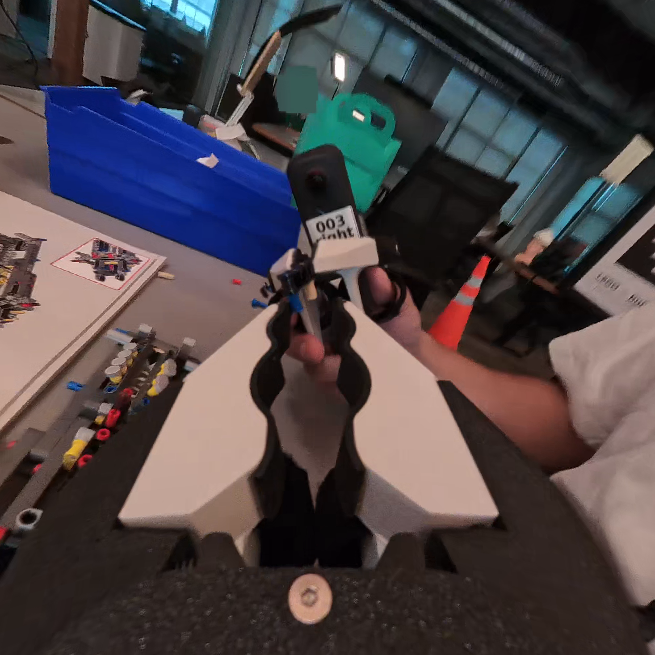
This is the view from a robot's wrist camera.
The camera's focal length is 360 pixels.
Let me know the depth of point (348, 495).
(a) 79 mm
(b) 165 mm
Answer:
(a) 79 mm
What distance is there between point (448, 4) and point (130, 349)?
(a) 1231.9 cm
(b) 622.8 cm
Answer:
(b) 622.8 cm
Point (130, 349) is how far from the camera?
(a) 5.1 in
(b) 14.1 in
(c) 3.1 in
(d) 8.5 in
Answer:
(d) 8.5 in
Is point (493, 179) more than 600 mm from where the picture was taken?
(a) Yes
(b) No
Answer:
(a) Yes
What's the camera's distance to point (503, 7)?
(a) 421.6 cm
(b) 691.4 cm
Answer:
(a) 421.6 cm
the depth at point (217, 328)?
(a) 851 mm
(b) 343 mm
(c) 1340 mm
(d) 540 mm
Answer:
(b) 343 mm
